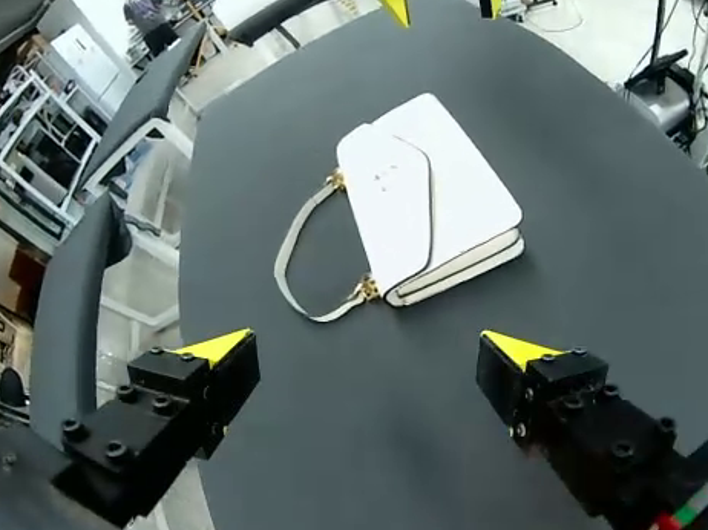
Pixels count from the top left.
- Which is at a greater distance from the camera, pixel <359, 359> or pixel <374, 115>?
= pixel <374, 115>
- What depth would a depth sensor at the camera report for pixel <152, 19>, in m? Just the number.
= 2.947
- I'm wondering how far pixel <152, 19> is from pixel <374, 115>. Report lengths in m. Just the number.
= 5.043
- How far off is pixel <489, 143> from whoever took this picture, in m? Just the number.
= 0.331
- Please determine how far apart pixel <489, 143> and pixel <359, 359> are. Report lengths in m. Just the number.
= 0.275
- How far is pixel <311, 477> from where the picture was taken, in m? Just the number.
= 0.268
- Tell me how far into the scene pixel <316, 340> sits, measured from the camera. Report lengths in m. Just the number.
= 0.327
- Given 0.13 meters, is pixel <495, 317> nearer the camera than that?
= no
